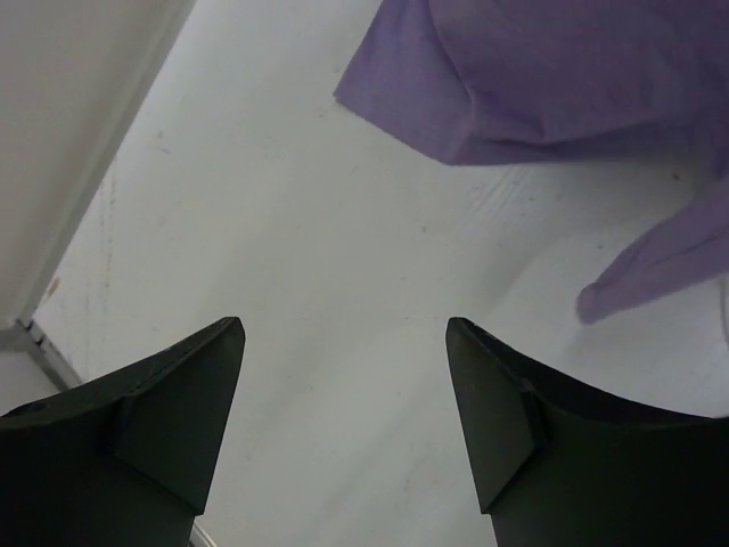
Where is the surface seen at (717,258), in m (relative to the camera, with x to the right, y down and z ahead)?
(0.256, -0.015, 0.311)

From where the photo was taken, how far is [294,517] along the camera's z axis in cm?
43.1

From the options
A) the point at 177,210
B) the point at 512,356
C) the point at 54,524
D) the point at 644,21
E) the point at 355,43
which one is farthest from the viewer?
the point at 177,210

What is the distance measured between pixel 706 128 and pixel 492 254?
171 millimetres

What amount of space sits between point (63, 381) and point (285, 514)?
36.3cm

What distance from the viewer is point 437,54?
1.235 ft

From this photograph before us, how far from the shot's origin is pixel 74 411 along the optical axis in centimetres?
7.2

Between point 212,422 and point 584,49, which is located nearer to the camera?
point 212,422

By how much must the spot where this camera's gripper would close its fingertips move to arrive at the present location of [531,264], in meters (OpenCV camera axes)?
(0.145, -0.029, 0.205)

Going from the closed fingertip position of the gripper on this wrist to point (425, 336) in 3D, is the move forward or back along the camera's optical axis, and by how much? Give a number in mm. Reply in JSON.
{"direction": "forward", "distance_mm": 236}

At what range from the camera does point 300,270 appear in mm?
431

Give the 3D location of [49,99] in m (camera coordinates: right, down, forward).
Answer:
(-0.328, -0.193, 0.470)

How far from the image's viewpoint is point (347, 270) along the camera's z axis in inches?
16.22

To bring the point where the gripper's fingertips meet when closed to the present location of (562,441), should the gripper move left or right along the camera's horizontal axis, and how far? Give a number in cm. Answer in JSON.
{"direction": "right", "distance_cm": 3.6}

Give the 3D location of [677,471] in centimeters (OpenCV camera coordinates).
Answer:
(3.4, 2.1, 4.7)

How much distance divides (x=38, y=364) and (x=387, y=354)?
20.08 inches

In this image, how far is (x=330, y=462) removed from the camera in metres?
0.417

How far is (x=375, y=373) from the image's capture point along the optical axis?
40.2 cm

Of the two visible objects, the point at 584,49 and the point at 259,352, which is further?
the point at 259,352

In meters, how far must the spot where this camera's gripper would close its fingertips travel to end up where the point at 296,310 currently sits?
0.287

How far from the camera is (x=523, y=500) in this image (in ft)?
0.273

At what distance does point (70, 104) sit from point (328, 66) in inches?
11.79

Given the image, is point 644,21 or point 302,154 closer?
point 644,21

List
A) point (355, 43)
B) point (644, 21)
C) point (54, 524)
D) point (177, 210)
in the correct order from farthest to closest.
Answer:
point (177, 210), point (355, 43), point (644, 21), point (54, 524)

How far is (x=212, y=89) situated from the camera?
1.541 ft

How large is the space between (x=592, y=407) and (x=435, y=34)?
1.255 feet

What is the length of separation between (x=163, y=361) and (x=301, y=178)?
0.348 m
